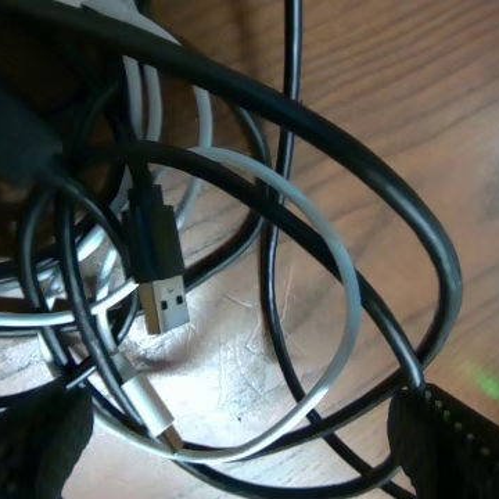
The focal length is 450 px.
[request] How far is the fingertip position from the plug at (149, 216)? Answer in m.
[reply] 0.047 m.
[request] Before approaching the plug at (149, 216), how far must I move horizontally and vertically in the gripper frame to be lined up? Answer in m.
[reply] Left by 0.021 m and up by 0.034 m.
